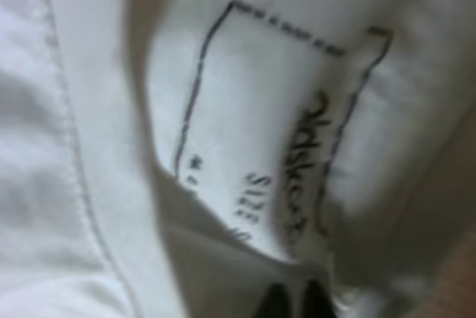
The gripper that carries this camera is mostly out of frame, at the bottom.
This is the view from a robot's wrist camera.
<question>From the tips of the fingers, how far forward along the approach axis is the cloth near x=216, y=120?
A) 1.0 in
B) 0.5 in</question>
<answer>A</answer>
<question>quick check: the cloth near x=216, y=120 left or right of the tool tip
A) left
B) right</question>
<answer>A</answer>
